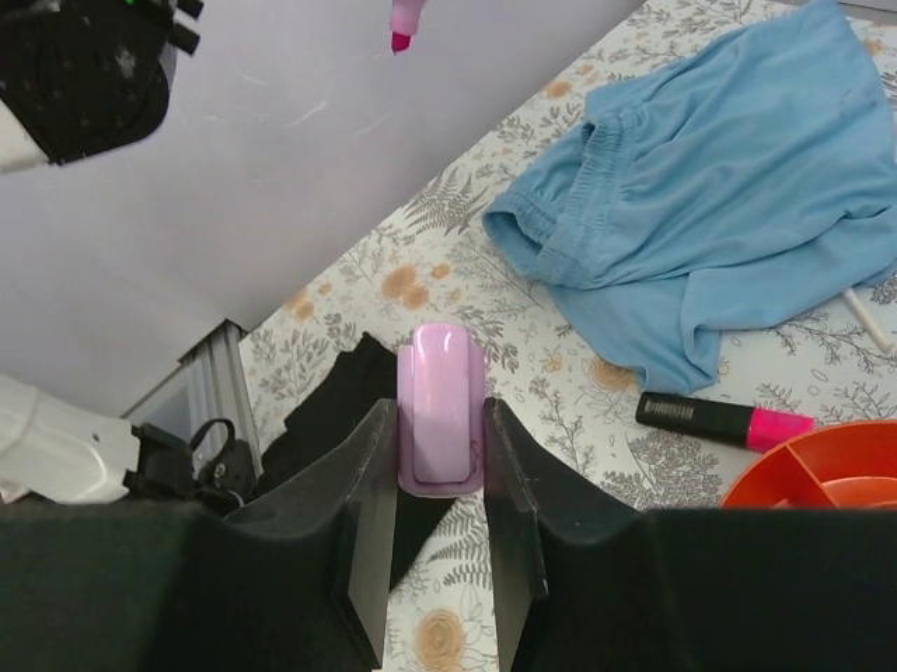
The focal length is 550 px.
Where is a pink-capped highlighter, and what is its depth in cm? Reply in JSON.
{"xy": [443, 364], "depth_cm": 14.2}
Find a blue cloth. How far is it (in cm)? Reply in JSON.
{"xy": [718, 196], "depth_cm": 42.6}
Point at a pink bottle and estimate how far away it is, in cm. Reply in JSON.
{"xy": [407, 31], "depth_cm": 14.0}
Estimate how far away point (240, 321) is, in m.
0.76
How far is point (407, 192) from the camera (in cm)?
73.5
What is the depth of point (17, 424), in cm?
37.2
